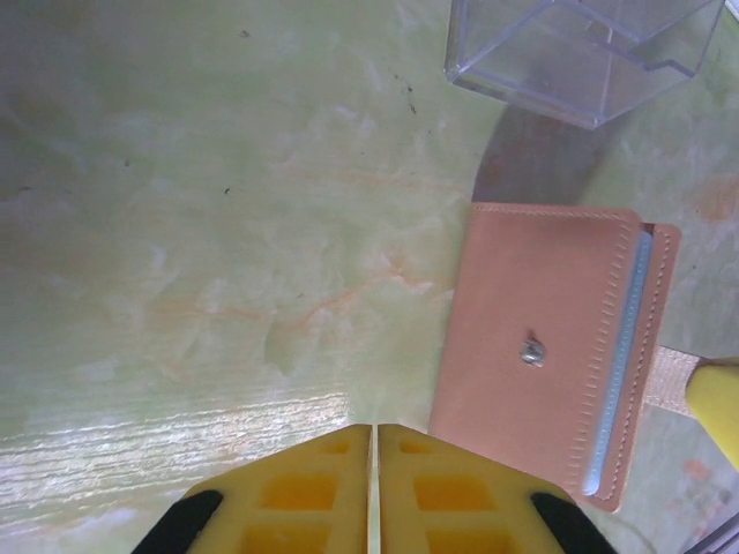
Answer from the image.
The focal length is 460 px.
Figure out whether point (x=679, y=206) or point (x=497, y=177) is nearer the camera. Tell me briefly. Answer: Point (x=497, y=177) sits closer.
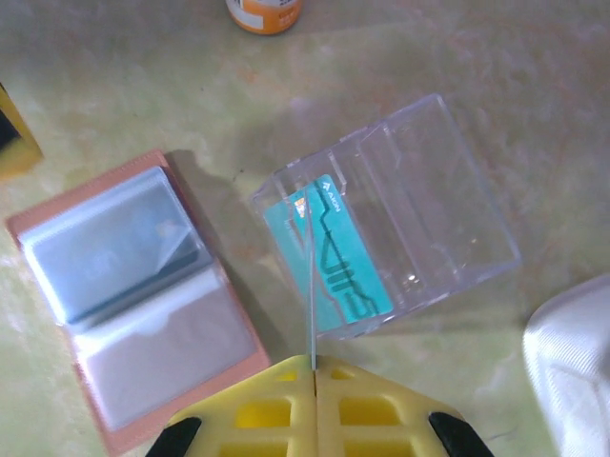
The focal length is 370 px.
Figure out whether point (x=585, y=271) or point (x=194, y=331) is nearer the camera. Tell me briefly. Answer: Point (x=194, y=331) sits closer.
